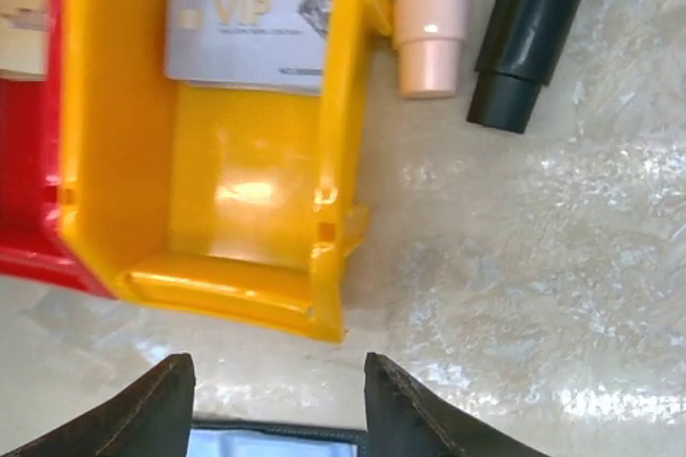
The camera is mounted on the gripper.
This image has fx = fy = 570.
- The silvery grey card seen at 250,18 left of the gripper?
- yep
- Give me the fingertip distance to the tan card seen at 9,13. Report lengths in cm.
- 26.2 cm.
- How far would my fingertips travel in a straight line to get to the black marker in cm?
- It measures 17.1 cm.
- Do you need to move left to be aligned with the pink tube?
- nope
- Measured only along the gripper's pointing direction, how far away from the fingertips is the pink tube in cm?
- Approximately 15.2 cm.
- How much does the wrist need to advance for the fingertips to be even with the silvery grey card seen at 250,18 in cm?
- 17.6 cm in the pointing direction.
